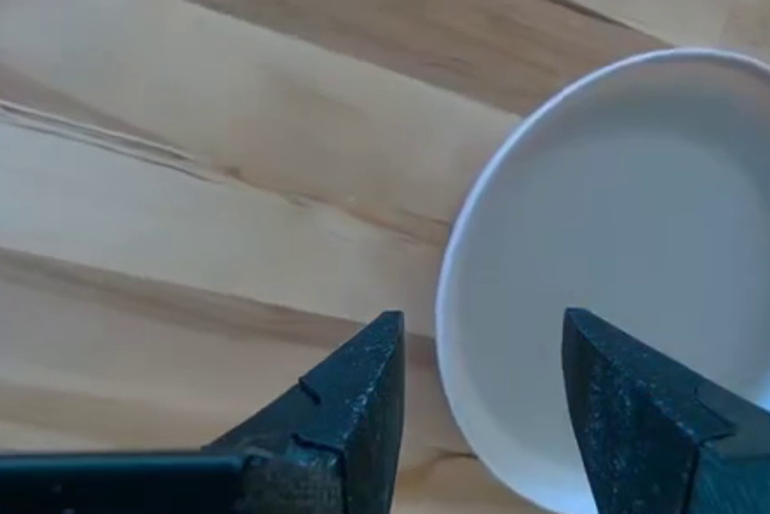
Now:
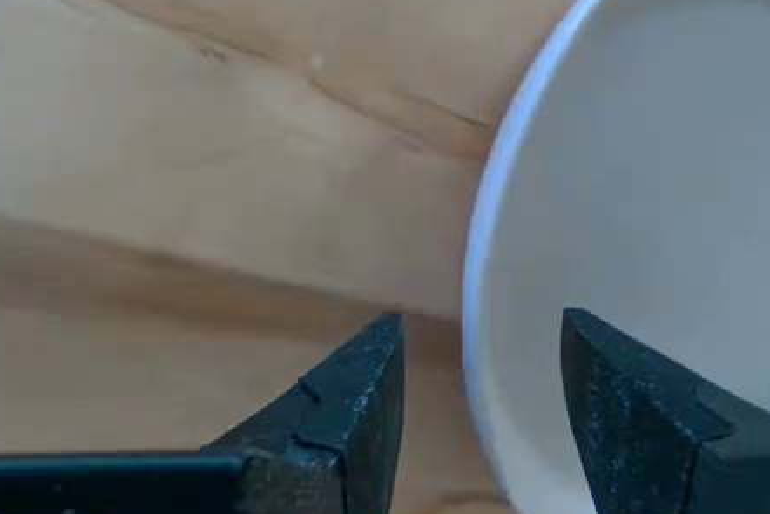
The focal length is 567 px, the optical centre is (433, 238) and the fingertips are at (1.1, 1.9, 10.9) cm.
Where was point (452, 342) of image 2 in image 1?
[432, 351]
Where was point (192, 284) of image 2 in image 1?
[291, 321]
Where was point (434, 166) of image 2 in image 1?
[421, 250]
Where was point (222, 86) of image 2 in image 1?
[303, 218]
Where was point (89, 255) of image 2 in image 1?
[240, 307]
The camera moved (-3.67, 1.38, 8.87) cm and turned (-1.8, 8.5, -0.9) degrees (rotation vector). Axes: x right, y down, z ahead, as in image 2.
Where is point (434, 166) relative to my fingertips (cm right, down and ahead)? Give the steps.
Match in image 1: (421, 250)
Lens distortion: small
Corrected for the turn = (421, 250) rotated by (1.8, -8.5, 0.9) degrees = (336, 231)
Parallax in x = 336 - 434 = -98 px
Pixels from centre = 336 - 433 = -97 px
Depth = (focal length * move right - pixels from centre * move ahead) / parallax = (567 * (-3.67) - (-97) * 8.87) / (-98) = (-2080.89 - (-860.39)) / (-98) = -1220.5 / (-98) = 12.5 cm
Right of the camera = (x - centre x) * depth / focal length = (434 - 433) * 12.5 / 567 = 0.0 cm
Down from the camera = (y - centre y) * depth / focal length = (166 - 238) * 12.5 / 567 = -1.6 cm
Offset = (right, down, depth) - fingertips = (0.0, -1.6, 12.5) - (1.1, 1.9, 10.9) = (-1.1, -3.5, 1.6) cm
Is that point where the fingertips would close? no
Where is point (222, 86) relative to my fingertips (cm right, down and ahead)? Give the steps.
Match in image 1: (303, 218)
Lens distortion: small
Corrected for the turn = (303, 218) rotated by (1.8, -8.5, 0.9) degrees = (211, 196)
Parallax in y = 196 - 86 = 110 px
Pixels from centre = 196 - 238 = -42 px
Depth = (focal length * move down - pixels from centre * move ahead) / parallax = (567 * 1.38 - (-42) * 8.87) / 110 = (782.46 - (-372.54)) / 110 = 1155 / 110 = 10.5 cm
Right of the camera = (x - centre x) * depth / focal length = (222 - 433) * 10.5 / 567 = -3.9 cm
Down from the camera = (y - centre y) * depth / focal length = (86 - 238) * 10.5 / 567 = -2.8 cm
Offset = (right, down, depth) - fingertips = (-3.9, -2.8, 10.5) - (1.1, 1.9, 10.9) = (-5.0, -4.7, -0.4) cm
Is that point where the fingertips would close? no
